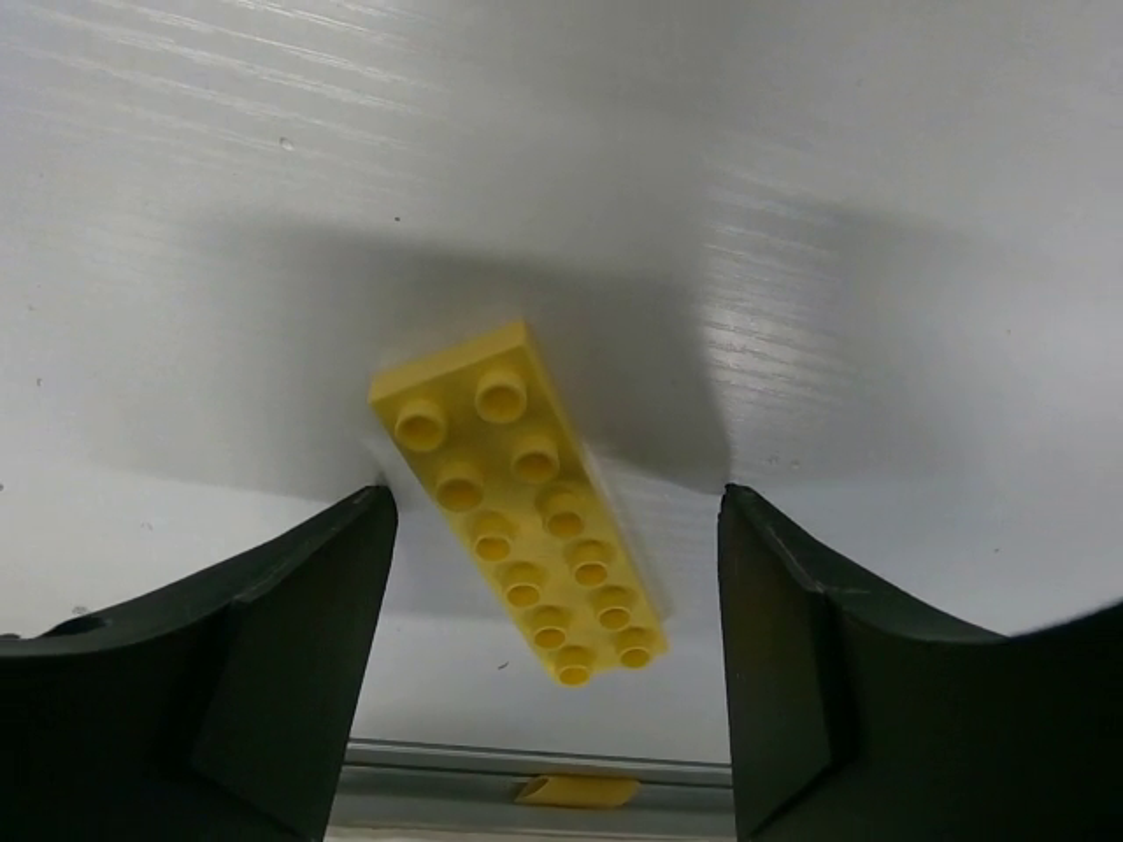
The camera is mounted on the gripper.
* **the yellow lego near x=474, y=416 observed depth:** 130 millimeters
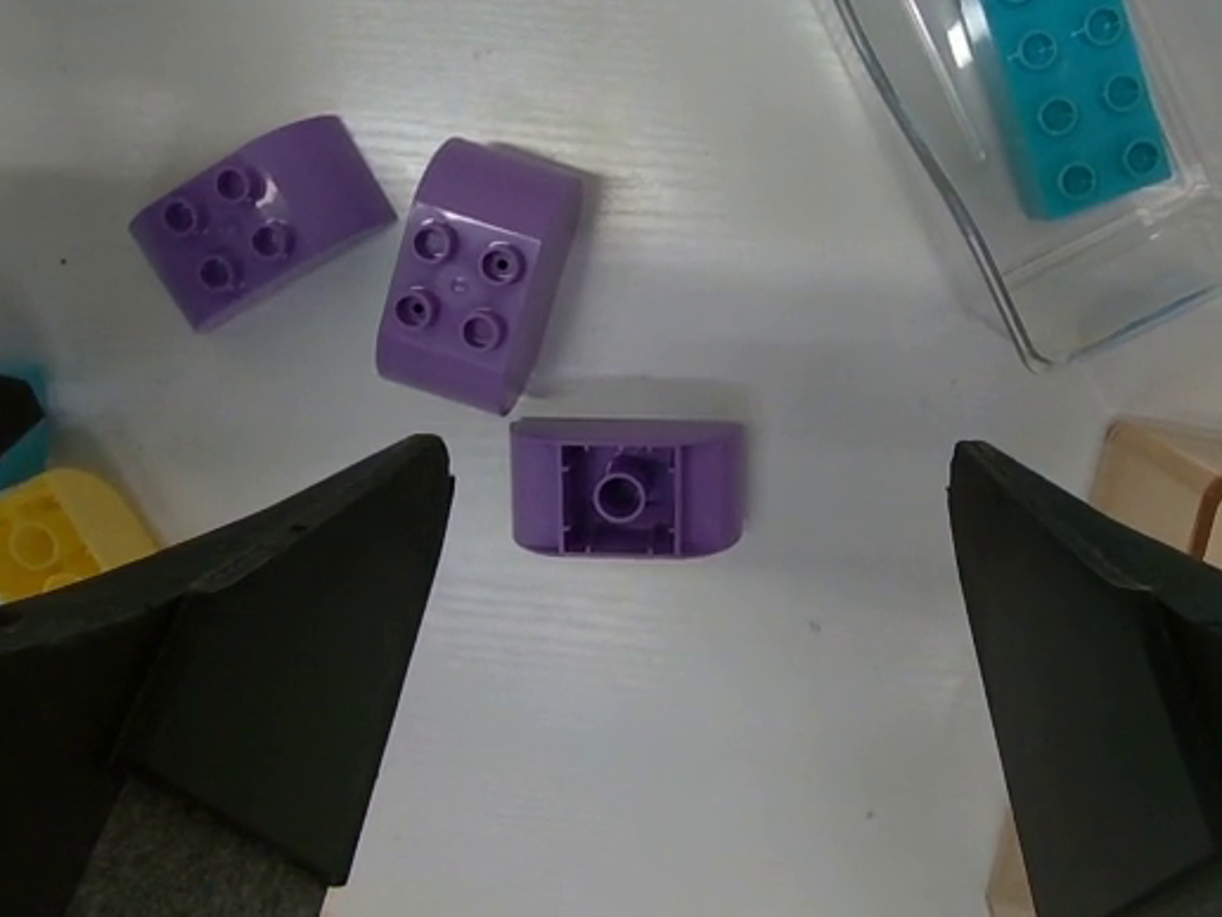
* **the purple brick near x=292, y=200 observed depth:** 229 millimeters
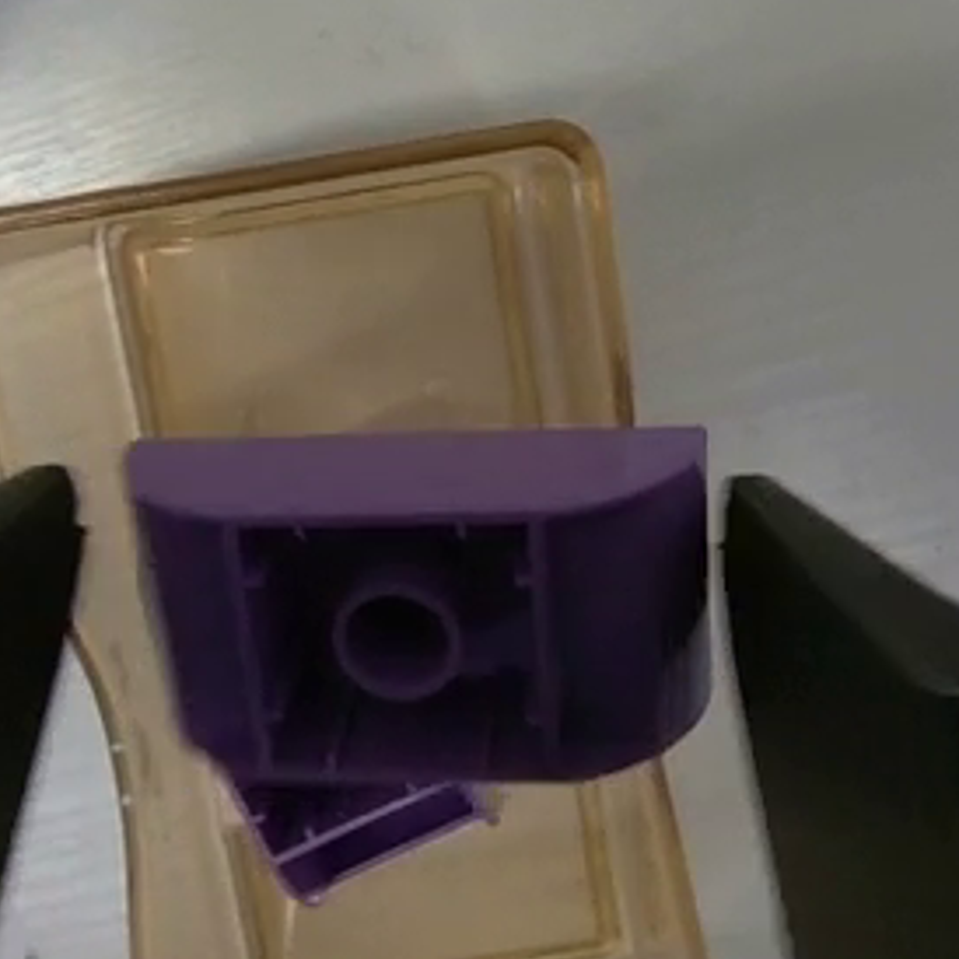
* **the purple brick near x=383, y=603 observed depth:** 129 millimeters
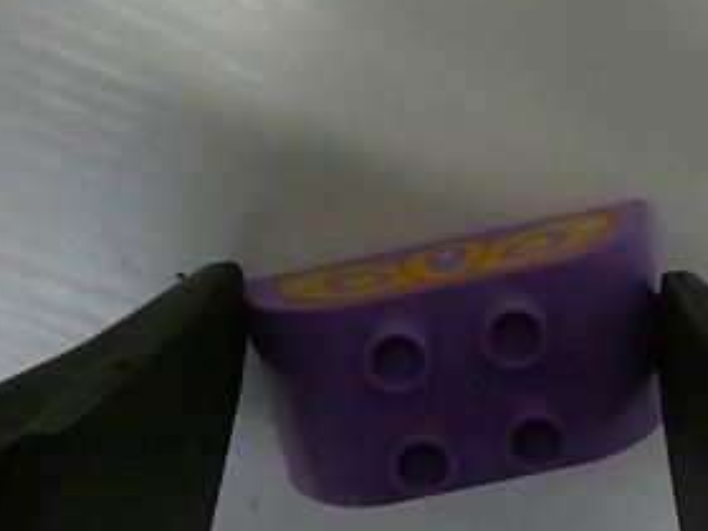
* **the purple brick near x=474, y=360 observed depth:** 134 millimeters
